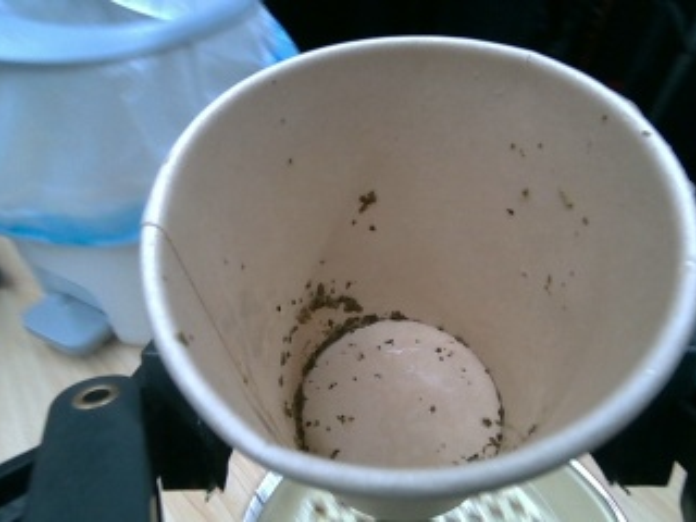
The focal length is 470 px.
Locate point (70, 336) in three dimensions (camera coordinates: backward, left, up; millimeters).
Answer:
(-367, 215, -58)

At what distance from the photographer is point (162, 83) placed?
0.258m

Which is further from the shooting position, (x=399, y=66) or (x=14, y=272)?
(x=14, y=272)

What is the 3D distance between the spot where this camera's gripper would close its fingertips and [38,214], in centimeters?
26.8

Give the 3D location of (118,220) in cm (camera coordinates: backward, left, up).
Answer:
(-29.3, 14.2, 2.5)

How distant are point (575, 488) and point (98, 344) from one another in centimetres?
36.6

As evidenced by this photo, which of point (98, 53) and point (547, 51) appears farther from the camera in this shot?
point (547, 51)

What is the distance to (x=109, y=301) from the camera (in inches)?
13.99

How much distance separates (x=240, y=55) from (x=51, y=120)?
0.383ft

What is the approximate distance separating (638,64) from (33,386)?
1.609 meters

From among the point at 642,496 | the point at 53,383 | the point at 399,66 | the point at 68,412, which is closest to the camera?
the point at 68,412

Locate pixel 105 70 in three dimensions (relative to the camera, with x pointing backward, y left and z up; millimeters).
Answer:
(-238, 122, 96)

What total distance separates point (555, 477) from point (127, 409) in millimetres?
218

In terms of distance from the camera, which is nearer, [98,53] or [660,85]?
[98,53]

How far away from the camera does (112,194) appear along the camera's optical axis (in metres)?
0.280

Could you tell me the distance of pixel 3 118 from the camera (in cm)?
24.2

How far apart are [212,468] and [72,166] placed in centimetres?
24.5

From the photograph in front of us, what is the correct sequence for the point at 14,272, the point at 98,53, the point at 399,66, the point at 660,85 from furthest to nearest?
the point at 660,85
the point at 14,272
the point at 98,53
the point at 399,66

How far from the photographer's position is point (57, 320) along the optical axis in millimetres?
377

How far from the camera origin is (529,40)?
1.582 meters

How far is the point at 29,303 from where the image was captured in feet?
1.400

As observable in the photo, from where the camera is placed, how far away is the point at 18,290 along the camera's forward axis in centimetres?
43.7

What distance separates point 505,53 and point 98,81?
0.738 feet

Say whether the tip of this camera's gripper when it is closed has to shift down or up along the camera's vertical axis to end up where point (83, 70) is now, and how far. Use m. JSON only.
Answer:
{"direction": "up", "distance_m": 0.101}

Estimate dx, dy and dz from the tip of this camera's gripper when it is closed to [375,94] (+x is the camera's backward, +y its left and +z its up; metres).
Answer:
(0.019, 0.005, 0.039)

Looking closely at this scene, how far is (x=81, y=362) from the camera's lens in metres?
0.386

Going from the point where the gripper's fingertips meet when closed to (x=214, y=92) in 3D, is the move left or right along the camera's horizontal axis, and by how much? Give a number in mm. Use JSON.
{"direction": "left", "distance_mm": 92}
